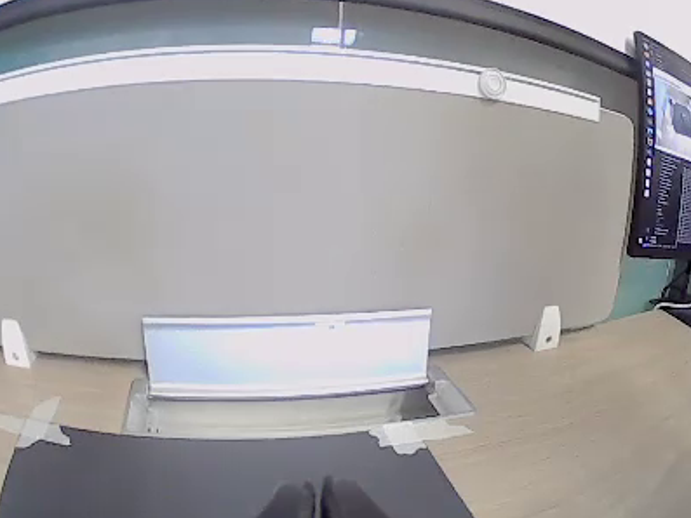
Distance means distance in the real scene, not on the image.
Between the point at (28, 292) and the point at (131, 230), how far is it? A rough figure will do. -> approximately 6 inches
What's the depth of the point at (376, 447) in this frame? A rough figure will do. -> approximately 16 inches
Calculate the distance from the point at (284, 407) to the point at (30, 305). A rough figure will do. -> approximately 13 inches
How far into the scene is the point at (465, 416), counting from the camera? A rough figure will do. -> approximately 18 inches
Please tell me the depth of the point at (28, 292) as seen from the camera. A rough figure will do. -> approximately 17 inches
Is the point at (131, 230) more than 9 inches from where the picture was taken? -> yes
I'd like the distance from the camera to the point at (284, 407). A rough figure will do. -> approximately 20 inches
